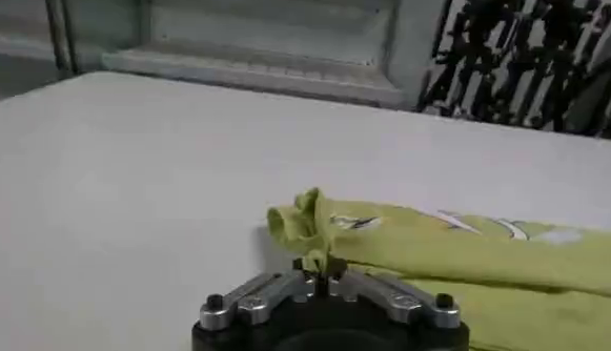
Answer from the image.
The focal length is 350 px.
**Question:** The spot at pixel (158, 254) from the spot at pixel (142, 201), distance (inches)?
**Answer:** Approximately 2.7 in.

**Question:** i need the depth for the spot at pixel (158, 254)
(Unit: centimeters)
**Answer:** Approximately 22.0 cm.

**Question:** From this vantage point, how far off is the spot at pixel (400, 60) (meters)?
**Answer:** Approximately 1.152 m.

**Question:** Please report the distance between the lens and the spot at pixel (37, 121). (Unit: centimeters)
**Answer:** Approximately 37.3 cm.

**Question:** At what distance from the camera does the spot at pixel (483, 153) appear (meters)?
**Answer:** Approximately 0.481 m.

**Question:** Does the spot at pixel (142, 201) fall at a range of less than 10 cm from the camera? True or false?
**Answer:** False.

